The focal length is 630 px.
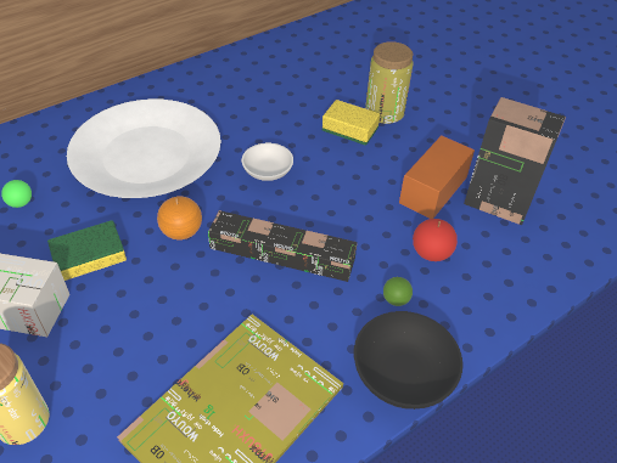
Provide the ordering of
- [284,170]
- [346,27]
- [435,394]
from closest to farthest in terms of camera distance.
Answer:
1. [435,394]
2. [284,170]
3. [346,27]

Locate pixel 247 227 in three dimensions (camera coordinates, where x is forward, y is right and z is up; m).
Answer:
(0.915, -0.088, 0.005)

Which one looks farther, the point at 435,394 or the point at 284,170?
the point at 284,170

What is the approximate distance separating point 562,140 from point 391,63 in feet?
1.124

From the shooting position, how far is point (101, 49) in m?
1.140

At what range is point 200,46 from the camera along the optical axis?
4.164ft

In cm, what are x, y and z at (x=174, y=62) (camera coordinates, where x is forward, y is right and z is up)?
(125.6, -26.9, 33.9)

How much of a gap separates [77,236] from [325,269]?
0.360 metres

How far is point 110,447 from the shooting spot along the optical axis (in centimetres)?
73.4

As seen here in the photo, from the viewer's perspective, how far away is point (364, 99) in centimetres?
119.4

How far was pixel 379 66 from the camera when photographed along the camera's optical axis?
1066 millimetres

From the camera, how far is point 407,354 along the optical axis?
82.5 cm

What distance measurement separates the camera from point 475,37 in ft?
4.434

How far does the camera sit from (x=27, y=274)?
806 millimetres

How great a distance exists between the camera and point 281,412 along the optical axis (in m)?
0.760

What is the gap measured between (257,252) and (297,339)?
5.75 inches

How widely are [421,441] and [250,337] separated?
1015mm

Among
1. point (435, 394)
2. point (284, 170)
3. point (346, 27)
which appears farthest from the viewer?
point (346, 27)

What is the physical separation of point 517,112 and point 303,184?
0.345 meters

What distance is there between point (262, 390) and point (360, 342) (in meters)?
0.136

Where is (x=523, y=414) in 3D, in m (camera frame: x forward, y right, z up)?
(1.739, 0.578, -0.493)

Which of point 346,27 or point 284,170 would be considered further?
point 346,27
